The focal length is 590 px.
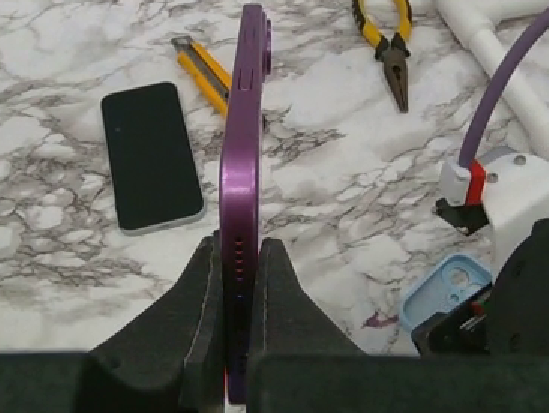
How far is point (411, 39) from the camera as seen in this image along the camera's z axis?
1.889 feet

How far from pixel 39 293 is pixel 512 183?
1.111 feet

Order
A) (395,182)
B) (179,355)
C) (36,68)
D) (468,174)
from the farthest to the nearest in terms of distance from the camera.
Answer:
(36,68)
(395,182)
(468,174)
(179,355)

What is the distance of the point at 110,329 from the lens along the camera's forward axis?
1.396 ft

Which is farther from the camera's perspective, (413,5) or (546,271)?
(413,5)

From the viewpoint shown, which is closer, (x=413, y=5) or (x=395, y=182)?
(x=395, y=182)

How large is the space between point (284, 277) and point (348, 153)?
0.398 meters

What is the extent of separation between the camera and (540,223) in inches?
8.52

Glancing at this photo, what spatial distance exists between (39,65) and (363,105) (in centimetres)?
31.4

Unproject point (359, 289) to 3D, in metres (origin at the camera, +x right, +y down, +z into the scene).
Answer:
(0.063, 0.061, 0.440)

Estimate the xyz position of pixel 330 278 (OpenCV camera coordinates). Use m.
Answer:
(0.042, 0.053, 0.444)

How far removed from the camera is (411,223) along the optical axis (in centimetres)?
46.8

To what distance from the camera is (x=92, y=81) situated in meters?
0.551

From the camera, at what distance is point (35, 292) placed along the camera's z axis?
44.1 centimetres

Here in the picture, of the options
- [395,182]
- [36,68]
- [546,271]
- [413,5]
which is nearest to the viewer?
[546,271]

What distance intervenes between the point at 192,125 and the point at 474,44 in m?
0.273

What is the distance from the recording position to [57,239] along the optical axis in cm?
46.4

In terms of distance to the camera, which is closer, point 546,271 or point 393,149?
point 546,271

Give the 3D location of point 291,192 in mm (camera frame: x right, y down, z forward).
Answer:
(14, -11, 483)

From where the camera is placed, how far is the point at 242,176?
113 mm

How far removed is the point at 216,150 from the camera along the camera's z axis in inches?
19.95

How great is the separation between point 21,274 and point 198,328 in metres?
0.404

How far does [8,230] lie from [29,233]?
1.8 centimetres
